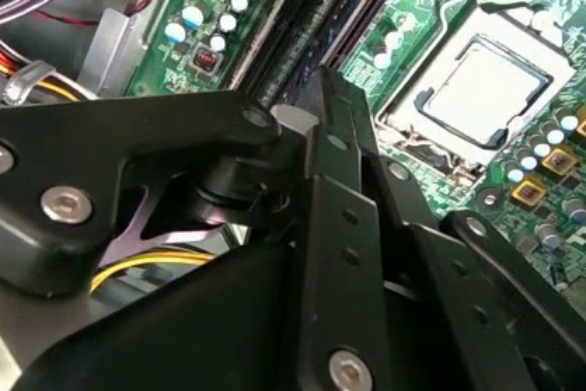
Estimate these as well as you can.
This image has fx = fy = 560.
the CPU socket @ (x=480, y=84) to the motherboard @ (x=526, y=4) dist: 3cm.
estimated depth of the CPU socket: 21cm.
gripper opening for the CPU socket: 7cm.
